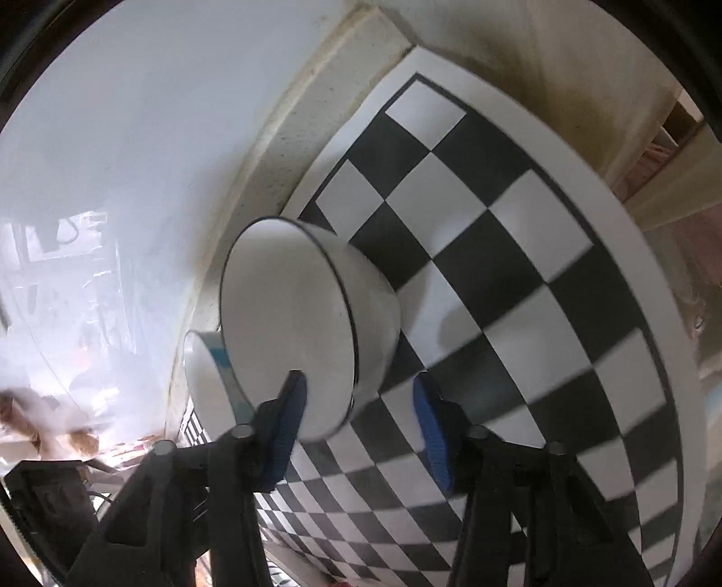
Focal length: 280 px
Looking at the point at 569,400 and the point at 146,440, the camera sits closer to the point at 569,400.
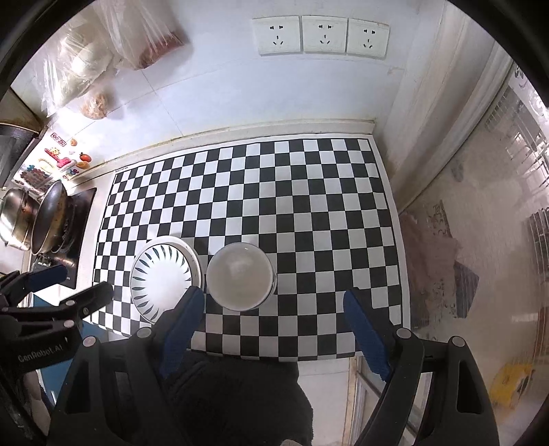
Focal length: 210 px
Looking at the point at 116,294 and the point at 346,346, the camera sits closer to the point at 346,346.
